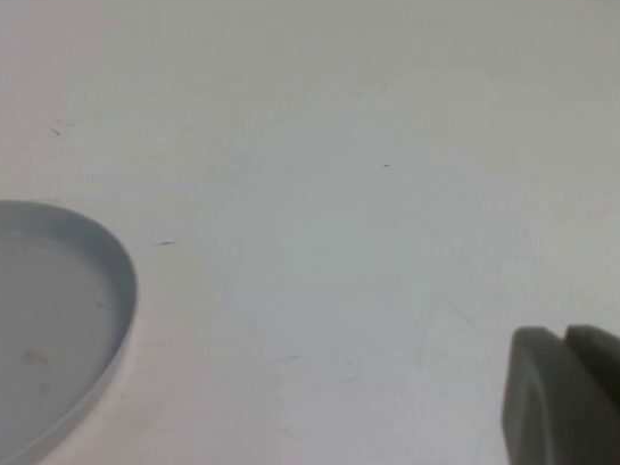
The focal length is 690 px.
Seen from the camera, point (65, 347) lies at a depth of 12.2 inches.
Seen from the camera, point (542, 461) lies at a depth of 3.8 inches.
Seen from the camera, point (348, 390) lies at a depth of 11.7 inches.
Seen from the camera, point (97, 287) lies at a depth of 13.3 inches.
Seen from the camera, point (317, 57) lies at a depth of 22.0 inches.
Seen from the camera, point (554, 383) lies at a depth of 3.7 inches.
